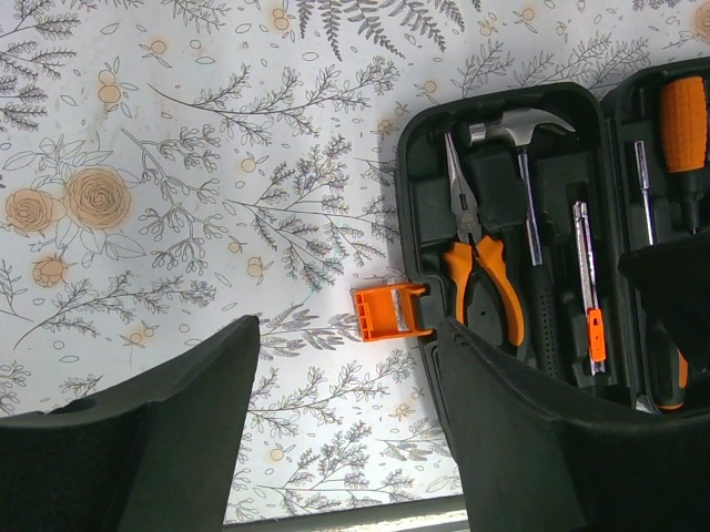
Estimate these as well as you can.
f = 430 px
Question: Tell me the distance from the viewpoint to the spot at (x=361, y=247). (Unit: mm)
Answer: About 298 mm.

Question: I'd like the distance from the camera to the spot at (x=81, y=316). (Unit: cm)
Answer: It's roughly 28 cm from the lens.

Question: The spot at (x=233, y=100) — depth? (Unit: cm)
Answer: Estimated at 28 cm.

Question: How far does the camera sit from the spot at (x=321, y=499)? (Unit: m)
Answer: 0.31 m.

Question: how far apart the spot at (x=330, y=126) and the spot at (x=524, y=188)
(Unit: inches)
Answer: Roughly 5 in.

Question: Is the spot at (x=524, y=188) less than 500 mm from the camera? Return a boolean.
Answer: True

